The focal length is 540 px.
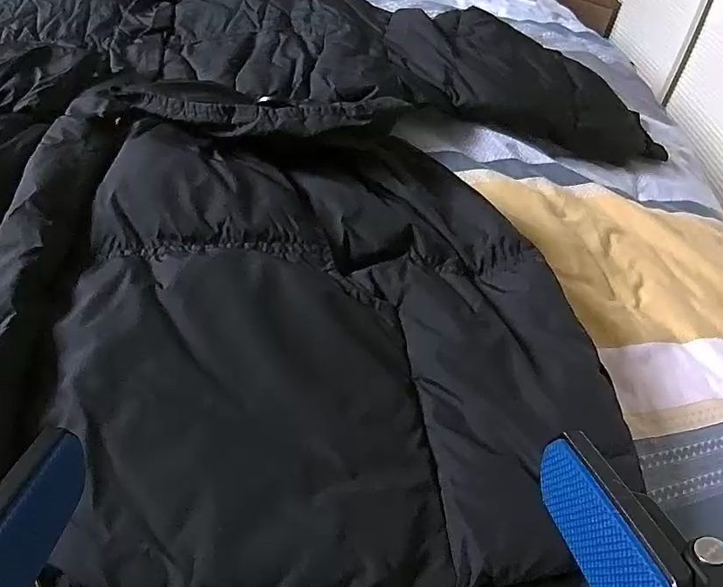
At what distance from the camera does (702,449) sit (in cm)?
31.5

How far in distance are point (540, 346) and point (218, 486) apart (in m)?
0.180

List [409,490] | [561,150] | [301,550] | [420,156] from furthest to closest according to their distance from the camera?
[561,150]
[420,156]
[409,490]
[301,550]

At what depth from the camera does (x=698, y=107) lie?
124.6 centimetres

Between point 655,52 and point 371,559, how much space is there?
174.2 cm

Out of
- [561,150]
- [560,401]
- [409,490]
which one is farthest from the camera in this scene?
[561,150]

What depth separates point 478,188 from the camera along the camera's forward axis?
0.432m

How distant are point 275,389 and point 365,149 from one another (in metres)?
0.201

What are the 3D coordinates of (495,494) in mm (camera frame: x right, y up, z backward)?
(59, -87, -218)

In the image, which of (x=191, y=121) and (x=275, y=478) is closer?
(x=275, y=478)

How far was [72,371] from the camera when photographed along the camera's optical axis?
0.688 feet

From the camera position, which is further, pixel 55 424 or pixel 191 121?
pixel 191 121

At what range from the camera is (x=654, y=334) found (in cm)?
37.7

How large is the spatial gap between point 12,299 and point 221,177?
13.8 cm

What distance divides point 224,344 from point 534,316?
171 mm

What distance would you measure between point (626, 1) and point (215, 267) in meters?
1.874

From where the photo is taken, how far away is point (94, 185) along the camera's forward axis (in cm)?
29.5

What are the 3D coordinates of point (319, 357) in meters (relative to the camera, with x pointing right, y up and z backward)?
(-0.019, -0.029, -0.243)

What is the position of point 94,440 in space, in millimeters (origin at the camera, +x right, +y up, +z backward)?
(-106, -60, -193)

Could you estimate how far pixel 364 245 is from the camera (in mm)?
311

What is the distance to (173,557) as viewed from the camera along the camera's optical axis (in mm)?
173

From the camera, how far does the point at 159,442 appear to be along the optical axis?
198mm

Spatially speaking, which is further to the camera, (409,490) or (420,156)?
(420,156)
